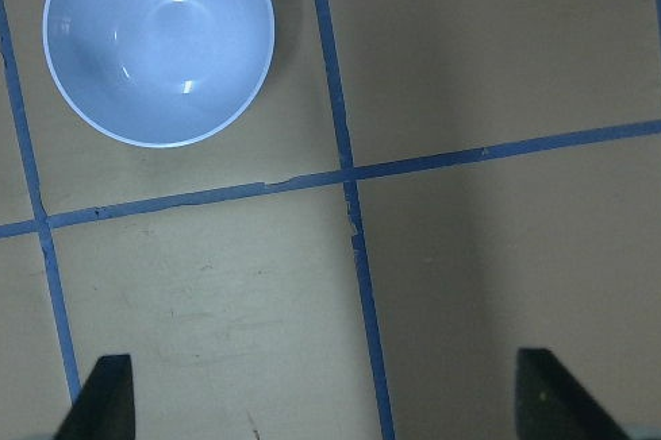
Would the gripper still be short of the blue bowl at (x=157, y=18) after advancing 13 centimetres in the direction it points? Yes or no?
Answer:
Yes
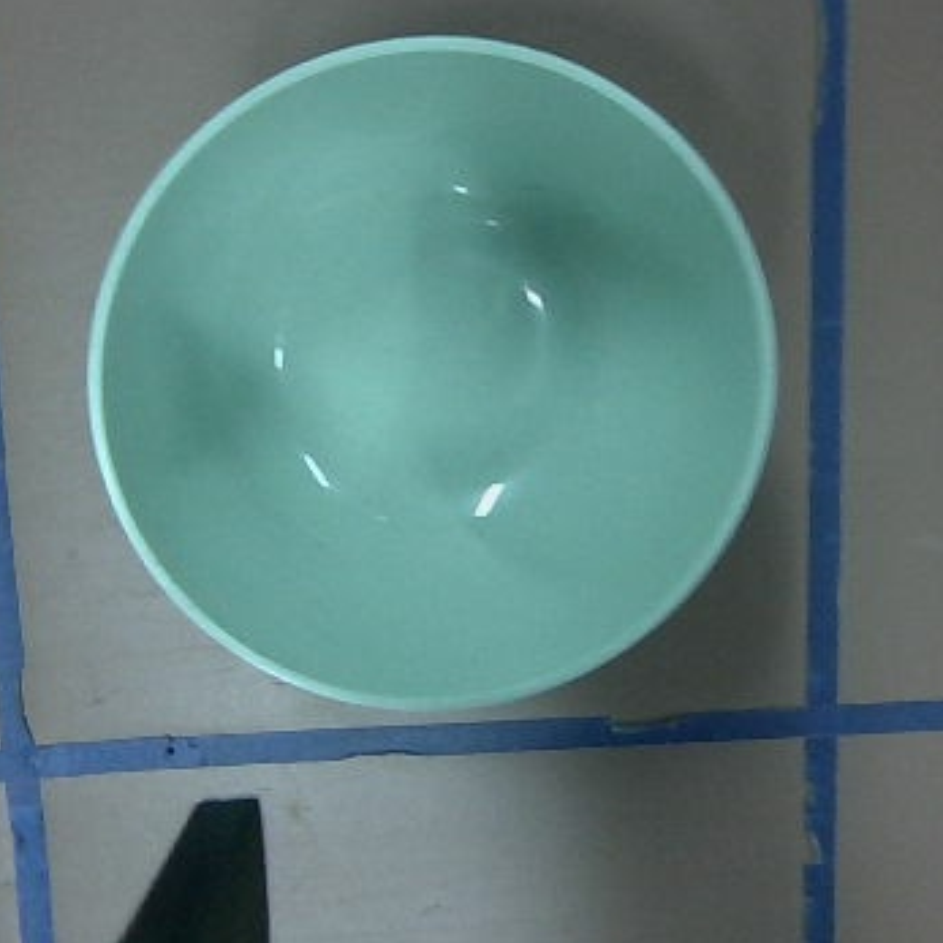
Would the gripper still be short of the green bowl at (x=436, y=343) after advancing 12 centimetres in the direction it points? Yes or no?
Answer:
Yes
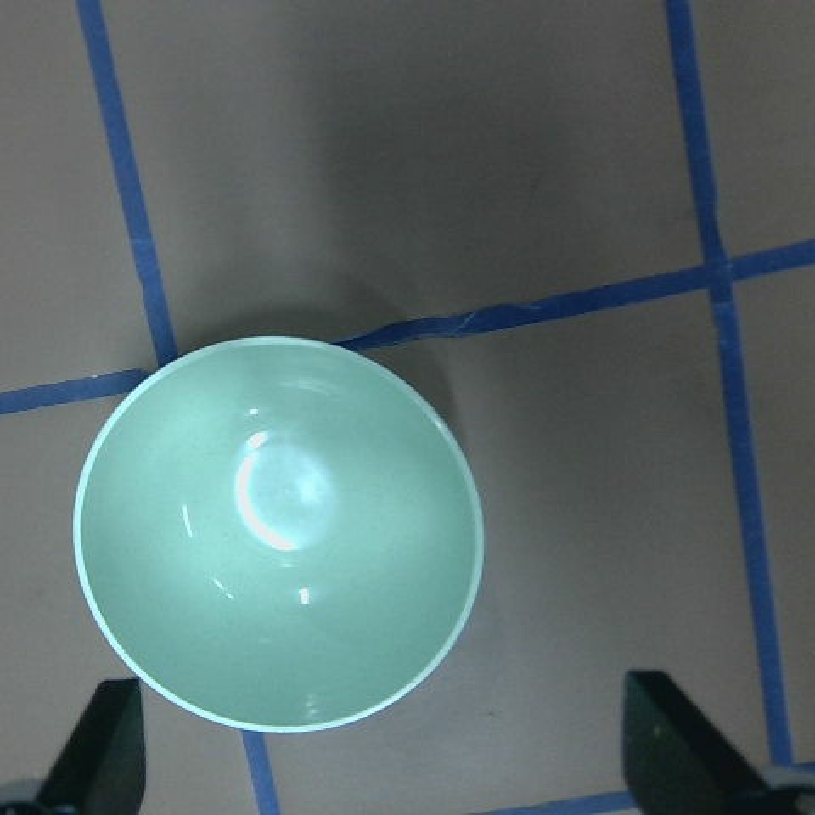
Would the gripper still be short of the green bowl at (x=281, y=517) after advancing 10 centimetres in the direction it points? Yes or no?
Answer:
Yes
